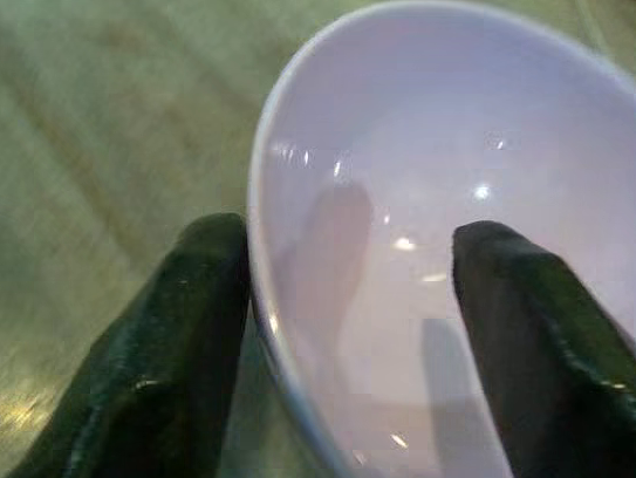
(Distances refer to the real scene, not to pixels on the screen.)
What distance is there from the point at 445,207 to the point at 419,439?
0.070 metres

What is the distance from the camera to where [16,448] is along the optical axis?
0.344ft

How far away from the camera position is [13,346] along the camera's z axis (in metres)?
0.114

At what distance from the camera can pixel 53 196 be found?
13.3cm

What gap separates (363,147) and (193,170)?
0.173 ft

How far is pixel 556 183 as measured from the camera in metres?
0.155

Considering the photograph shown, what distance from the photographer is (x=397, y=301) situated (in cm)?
13.8

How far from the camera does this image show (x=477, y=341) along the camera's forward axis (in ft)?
0.282

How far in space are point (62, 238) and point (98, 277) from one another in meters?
0.015

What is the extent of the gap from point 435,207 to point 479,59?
0.159 ft

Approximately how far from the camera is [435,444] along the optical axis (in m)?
0.118

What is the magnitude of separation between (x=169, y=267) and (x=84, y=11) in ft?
0.455

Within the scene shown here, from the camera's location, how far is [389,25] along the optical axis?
0.433 feet

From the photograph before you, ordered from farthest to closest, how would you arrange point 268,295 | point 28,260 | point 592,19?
point 592,19 > point 28,260 > point 268,295

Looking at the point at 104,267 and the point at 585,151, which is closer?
the point at 104,267

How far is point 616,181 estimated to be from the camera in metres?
0.152

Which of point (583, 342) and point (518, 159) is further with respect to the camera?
point (518, 159)

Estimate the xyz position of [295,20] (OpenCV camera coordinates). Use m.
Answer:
(-0.009, -0.090, 0.191)

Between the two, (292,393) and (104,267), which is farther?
(104,267)

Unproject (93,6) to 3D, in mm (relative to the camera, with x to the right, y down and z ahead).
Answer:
(-80, -83, 167)

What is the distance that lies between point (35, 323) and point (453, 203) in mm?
122

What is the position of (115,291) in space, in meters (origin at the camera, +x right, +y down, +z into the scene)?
(-0.052, 0.013, 0.125)

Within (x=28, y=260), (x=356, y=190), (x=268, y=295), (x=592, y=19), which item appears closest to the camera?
(x=268, y=295)
